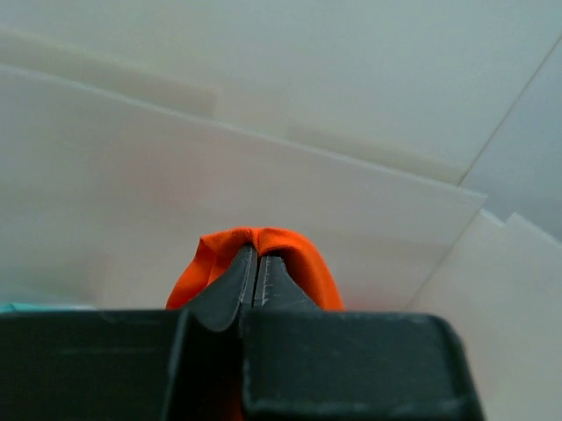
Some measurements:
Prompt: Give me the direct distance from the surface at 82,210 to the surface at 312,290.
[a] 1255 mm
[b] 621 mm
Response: [b]

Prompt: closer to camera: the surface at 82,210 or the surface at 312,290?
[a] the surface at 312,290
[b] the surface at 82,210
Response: [a]

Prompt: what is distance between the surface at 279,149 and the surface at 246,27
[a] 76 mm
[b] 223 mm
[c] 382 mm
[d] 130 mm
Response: [b]

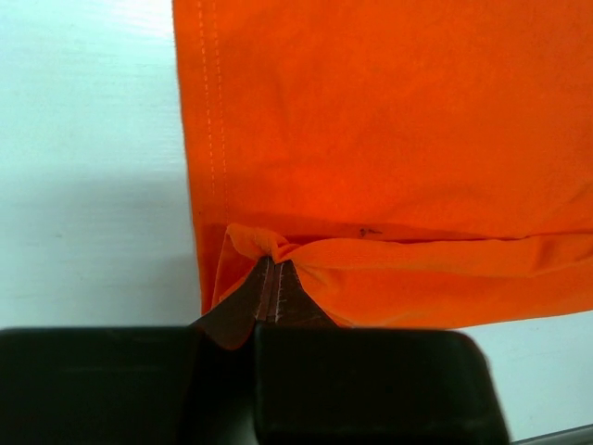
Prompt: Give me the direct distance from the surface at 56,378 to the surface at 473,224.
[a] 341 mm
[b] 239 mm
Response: [b]

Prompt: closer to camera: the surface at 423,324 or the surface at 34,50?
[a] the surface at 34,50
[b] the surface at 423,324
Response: [a]

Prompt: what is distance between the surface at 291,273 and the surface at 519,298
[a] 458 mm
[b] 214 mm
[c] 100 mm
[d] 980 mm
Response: [b]

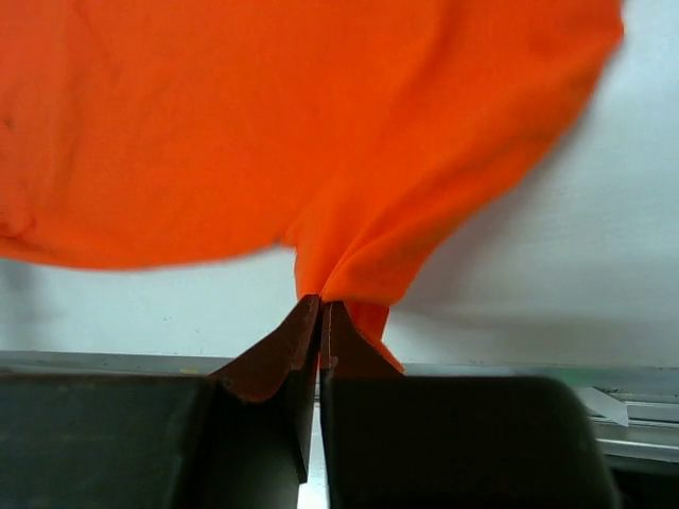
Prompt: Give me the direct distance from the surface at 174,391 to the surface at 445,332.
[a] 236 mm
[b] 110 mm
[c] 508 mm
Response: [a]

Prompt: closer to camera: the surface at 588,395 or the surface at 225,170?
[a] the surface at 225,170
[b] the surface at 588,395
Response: [b]

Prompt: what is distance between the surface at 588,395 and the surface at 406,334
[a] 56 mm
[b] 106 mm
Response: [b]

